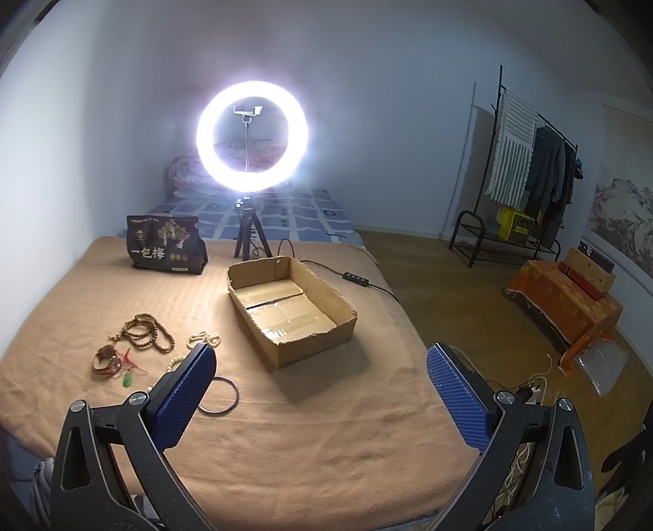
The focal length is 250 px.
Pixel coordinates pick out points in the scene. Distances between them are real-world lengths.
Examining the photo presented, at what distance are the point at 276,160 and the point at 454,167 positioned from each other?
192.0cm

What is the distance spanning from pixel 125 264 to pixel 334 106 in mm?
1623

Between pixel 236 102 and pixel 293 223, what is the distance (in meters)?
0.613

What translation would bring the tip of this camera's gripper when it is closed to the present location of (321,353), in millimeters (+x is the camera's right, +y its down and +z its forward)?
(-1, 108, 301)

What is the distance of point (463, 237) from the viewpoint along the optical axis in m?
2.135

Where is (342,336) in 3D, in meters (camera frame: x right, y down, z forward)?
(0.037, 0.114, 0.434)

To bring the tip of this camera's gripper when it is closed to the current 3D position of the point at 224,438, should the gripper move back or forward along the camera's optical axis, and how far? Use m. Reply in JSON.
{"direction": "forward", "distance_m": 0.136}

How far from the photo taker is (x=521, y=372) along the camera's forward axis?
800mm

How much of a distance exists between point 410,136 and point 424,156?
209 mm

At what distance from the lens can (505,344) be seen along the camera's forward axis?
0.971 metres

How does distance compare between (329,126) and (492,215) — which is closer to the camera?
(329,126)

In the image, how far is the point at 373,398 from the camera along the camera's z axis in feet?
1.173

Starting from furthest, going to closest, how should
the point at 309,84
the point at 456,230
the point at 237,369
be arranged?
1. the point at 456,230
2. the point at 309,84
3. the point at 237,369

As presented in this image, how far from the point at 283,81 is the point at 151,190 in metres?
1.127

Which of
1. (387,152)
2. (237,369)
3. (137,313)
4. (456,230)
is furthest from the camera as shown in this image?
(456,230)

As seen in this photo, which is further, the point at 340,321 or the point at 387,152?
the point at 387,152

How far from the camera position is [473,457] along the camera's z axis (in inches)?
9.98

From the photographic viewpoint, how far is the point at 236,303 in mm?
472

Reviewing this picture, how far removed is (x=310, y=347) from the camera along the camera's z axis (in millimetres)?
395

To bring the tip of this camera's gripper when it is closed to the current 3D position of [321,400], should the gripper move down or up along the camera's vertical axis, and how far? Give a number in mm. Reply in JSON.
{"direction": "down", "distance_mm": 159}

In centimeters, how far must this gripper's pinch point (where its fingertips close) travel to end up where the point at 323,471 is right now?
24.7

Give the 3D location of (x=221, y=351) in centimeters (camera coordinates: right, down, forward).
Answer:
(-17.4, 13.9, 39.7)

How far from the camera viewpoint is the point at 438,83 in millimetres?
1427

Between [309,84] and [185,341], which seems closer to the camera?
[185,341]

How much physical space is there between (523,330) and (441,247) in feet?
3.498

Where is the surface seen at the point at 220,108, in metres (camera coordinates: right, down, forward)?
(-0.228, -0.367, 0.446)

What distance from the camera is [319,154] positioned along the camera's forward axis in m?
1.681
